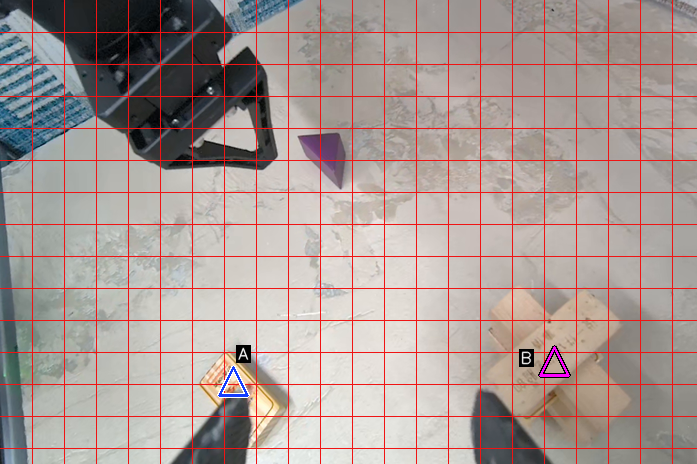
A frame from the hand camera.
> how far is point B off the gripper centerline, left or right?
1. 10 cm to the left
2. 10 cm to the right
2
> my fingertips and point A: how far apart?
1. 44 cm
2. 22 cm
2
